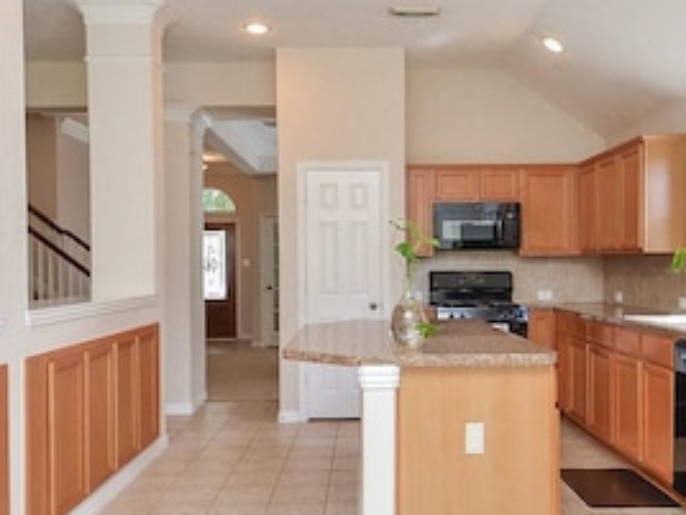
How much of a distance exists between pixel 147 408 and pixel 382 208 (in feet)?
8.06

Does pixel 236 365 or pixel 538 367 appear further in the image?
pixel 236 365

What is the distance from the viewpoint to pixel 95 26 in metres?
5.29

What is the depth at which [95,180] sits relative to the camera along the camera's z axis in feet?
17.1

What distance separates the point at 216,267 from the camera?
13.3 meters

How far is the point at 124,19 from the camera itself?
17.3 ft

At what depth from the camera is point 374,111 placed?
256 inches

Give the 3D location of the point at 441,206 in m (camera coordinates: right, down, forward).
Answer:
(0.81, -0.40, 6.81)

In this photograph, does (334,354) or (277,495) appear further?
(277,495)

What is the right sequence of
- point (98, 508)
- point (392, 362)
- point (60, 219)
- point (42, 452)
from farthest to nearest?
point (60, 219) > point (98, 508) > point (42, 452) > point (392, 362)

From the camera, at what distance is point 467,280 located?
6.93 meters

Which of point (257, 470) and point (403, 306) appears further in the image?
point (257, 470)

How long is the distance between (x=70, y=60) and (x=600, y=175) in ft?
13.9

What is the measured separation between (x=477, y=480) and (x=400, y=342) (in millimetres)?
665

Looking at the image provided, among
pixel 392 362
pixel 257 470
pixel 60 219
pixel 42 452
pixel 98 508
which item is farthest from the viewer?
pixel 60 219

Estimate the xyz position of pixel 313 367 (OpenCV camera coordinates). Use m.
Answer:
(-0.22, 0.86, 6.35)

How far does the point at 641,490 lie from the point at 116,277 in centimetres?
336

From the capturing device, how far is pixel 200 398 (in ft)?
23.6

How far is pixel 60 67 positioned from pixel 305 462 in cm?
385

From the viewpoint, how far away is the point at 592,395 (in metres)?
5.40

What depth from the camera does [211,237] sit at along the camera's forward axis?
13.2 m

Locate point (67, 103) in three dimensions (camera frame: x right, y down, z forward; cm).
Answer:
(-221, -121, 682)

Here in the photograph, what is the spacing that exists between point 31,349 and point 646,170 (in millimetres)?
3995
